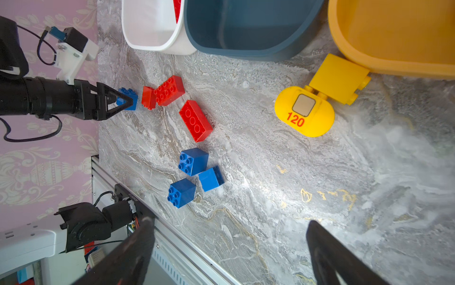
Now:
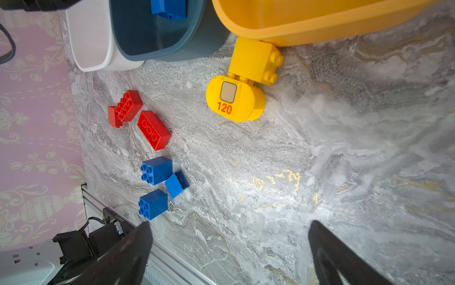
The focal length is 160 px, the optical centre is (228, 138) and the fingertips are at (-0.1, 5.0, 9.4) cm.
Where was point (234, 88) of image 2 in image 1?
[311, 103]
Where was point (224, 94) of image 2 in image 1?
[298, 107]
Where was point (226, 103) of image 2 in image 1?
[299, 115]
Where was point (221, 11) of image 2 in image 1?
[337, 30]
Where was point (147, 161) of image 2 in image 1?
[186, 151]
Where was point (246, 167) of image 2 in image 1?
[295, 178]
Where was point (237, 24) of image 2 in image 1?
[353, 47]
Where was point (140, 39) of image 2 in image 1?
[204, 28]
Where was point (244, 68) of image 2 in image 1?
[329, 86]
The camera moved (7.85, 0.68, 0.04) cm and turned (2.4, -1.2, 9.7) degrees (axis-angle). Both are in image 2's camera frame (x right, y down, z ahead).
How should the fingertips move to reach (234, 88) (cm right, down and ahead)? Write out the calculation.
In image 1: (311, 103)
Lens distortion: small
Corrected for the turn = (311, 103) rotated by (-2.4, 1.2, -9.7) degrees = (308, 96)
Disparity in x = 308 - 234 = 74 px
Pixels from centre = 308 - 228 = 80 px
Depth = (focal length * move right - pixels from centre * move ahead) / disparity = (160 * 7.85 - 80 * 0.04) / 74 = (1256 - 3.2) / 74 = 1252.8 / 74 = 16.9 cm
Right of the camera: about 0.6 cm
Down from the camera: about -4.9 cm
Offset = (right, down, depth) - fingertips = (0.6, -4.9, 16.9) - (-0.1, 5.0, 9.4) = (0.7, -9.9, 7.5) cm
Between the fingers? no
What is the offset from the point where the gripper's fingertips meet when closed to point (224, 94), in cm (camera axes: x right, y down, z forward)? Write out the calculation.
In image 1: (298, 107)
Lens distortion: small
Corrected for the turn = (298, 107) rotated by (-2.4, 1.2, -9.7) degrees = (296, 102)
Disparity in x = 296 - 224 = 72 px
Pixels from centre = 296 - 228 = 68 px
Depth = (focal length * move right - pixels from centre * move ahead) / disparity = (160 * 7.85 - 68 * 0.04) / 72 = (1256 - 2.72) / 72 = 1253.28 / 72 = 17.4 cm
Right of the camera: about -0.4 cm
Down from the camera: about -4.5 cm
Offset = (right, down, depth) - fingertips = (-0.4, -4.5, 17.4) - (-0.1, 5.0, 9.4) = (-0.3, -9.5, 8.0) cm
Between the fingers? no
